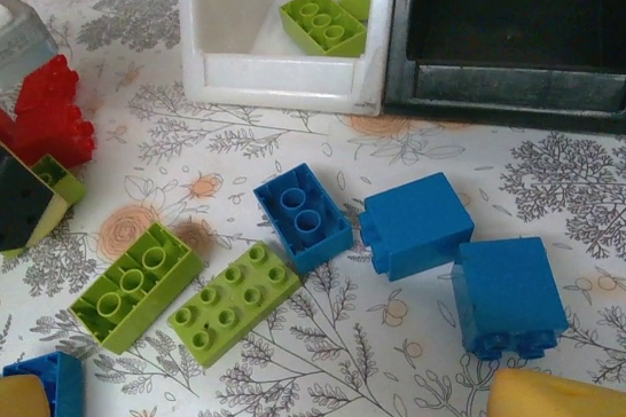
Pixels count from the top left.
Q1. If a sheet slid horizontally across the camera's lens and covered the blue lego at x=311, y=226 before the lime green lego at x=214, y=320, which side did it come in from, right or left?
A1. right

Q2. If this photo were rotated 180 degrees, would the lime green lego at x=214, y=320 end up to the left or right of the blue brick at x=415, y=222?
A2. right

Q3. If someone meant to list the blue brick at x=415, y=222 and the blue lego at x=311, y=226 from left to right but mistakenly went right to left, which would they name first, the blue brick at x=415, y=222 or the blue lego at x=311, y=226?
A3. the blue brick

